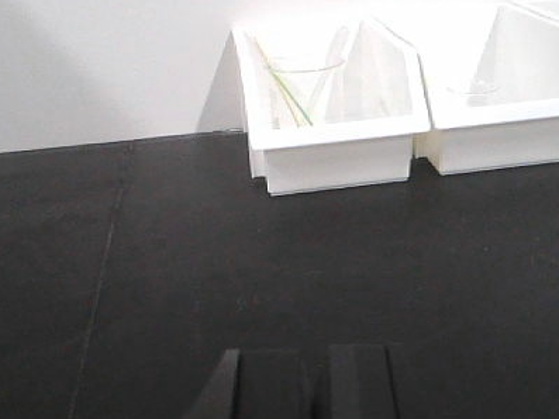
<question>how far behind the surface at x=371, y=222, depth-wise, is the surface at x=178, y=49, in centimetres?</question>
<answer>Depth difference is 21.2 centimeters.</answer>
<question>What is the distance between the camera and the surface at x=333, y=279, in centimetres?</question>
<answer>Looks like 48.6 centimeters.</answer>
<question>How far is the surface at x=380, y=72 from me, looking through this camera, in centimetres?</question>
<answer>About 68.9 centimeters from the camera.</answer>
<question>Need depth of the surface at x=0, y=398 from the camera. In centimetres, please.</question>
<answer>The depth is 39.8 centimeters.</answer>
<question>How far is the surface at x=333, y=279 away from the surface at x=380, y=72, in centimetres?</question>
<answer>I'd say 28.2 centimeters.</answer>
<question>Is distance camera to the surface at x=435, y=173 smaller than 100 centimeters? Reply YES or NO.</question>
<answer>YES</answer>
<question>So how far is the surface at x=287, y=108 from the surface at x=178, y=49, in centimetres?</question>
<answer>It's about 18.3 centimeters.</answer>
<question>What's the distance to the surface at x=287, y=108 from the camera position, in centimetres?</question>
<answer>Roughly 65.7 centimeters.</answer>
